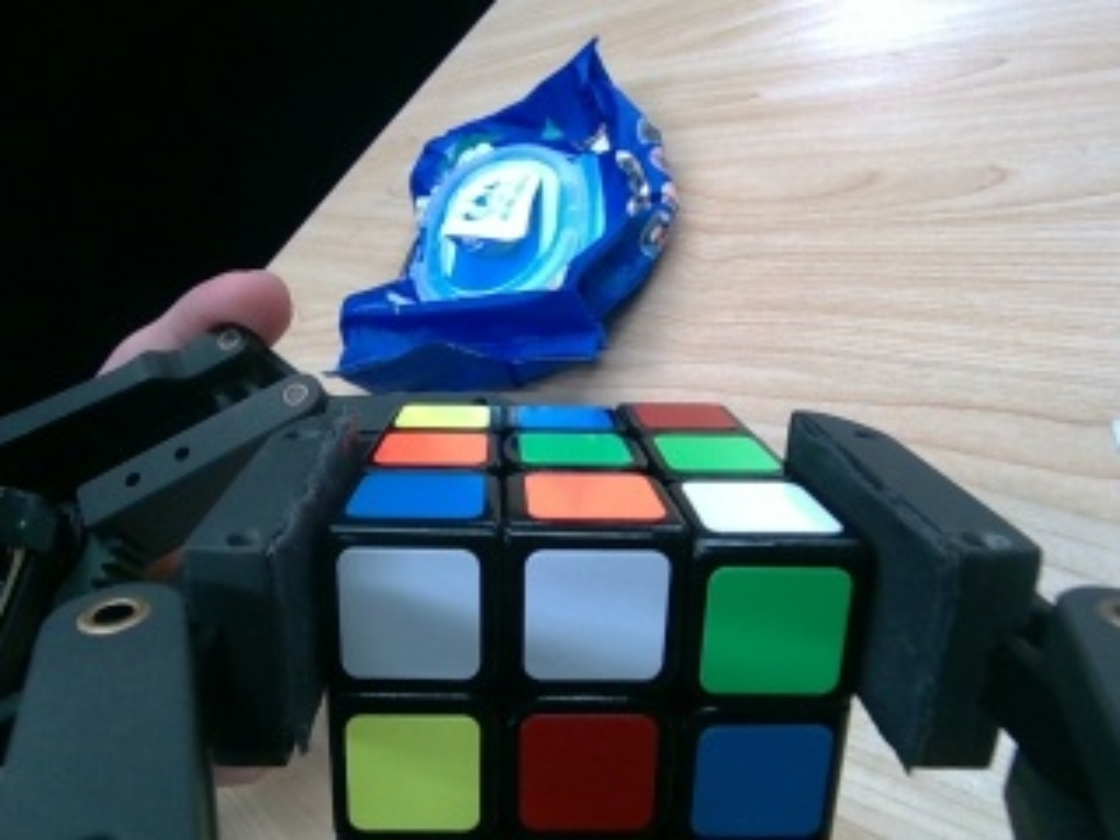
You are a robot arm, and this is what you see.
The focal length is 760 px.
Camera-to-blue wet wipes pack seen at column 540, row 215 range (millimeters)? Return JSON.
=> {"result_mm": 330}
